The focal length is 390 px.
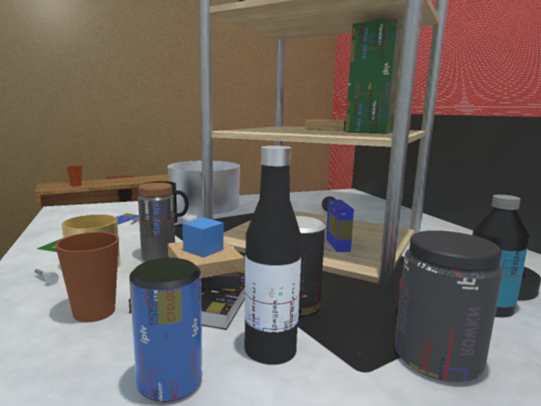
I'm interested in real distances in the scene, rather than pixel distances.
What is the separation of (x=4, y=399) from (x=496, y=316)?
587 millimetres

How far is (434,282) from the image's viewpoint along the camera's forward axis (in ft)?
1.269

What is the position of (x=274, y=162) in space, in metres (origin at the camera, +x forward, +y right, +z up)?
(0.381, 0.003, 0.040)

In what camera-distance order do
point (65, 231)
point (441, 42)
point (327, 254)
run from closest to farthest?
point (65, 231)
point (327, 254)
point (441, 42)

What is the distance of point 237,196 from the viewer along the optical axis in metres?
1.054

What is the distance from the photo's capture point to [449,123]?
97.0 centimetres

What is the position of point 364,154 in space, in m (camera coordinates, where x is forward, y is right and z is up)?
(1.298, 0.307, 0.160)

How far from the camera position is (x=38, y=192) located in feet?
5.870

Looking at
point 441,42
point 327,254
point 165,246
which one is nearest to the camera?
point 165,246

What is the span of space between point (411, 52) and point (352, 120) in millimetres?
212

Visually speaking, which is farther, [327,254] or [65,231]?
[327,254]

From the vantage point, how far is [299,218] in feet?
1.755

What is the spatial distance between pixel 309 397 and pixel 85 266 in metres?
0.294

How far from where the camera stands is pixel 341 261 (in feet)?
2.249

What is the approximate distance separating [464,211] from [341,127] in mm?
389

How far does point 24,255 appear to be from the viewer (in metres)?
0.687

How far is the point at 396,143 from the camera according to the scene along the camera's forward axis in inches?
22.19

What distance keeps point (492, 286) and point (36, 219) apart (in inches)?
37.24

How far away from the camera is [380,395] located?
383mm

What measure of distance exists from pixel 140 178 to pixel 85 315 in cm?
183.9

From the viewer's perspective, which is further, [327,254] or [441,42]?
[441,42]

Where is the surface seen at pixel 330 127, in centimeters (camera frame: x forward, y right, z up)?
(80.5, 12.1, 15.6)
